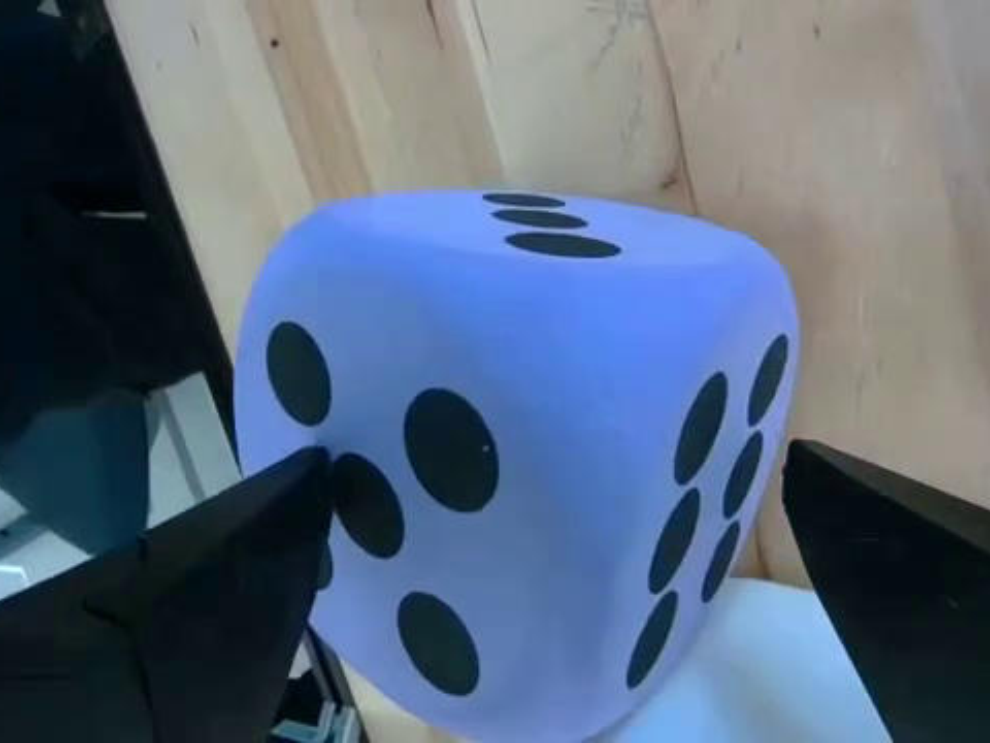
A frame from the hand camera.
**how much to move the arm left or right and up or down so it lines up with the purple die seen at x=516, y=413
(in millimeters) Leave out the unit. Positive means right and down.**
[-10, -23]

